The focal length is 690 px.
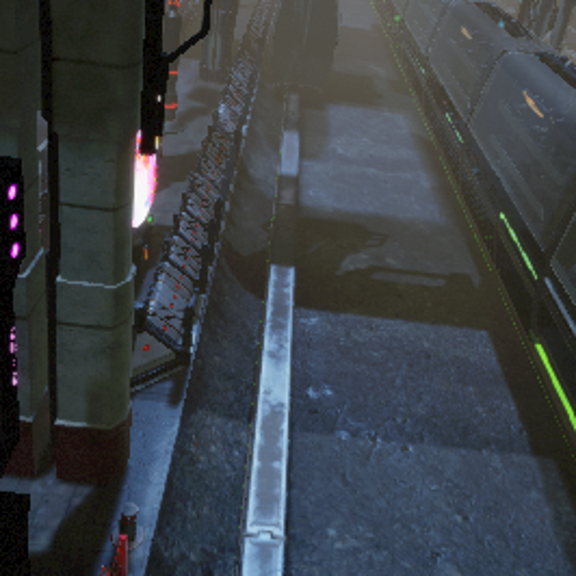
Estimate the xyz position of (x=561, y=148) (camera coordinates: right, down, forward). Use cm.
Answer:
(652, -336, 1588)

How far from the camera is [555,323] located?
14057 mm

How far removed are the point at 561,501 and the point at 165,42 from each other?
17549 mm

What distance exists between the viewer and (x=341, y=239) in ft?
69.1

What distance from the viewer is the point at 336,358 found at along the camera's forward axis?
16256 mm

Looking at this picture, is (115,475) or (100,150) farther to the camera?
(115,475)

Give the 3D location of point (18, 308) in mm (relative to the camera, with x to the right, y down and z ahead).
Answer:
(-3531, 207, 9404)

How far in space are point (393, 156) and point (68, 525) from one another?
801 inches

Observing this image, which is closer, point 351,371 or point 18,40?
point 18,40

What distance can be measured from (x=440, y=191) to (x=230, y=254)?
33.6 ft

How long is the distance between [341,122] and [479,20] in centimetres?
725

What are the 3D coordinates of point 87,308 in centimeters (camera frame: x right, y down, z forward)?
(-262, 21, 938)

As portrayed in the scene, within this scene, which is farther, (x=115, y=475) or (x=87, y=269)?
(x=115, y=475)

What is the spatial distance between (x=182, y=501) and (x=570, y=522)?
707cm

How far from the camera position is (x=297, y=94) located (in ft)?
99.5

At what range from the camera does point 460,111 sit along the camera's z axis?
22795 millimetres

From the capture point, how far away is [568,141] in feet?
51.9

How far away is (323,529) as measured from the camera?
12.4m

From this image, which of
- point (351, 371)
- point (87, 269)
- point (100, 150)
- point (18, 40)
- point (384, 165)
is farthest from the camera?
point (384, 165)

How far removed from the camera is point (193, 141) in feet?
75.9

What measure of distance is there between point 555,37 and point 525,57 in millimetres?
9076

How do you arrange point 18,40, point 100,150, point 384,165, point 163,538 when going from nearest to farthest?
point 18,40 → point 100,150 → point 163,538 → point 384,165

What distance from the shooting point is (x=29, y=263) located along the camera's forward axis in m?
9.35
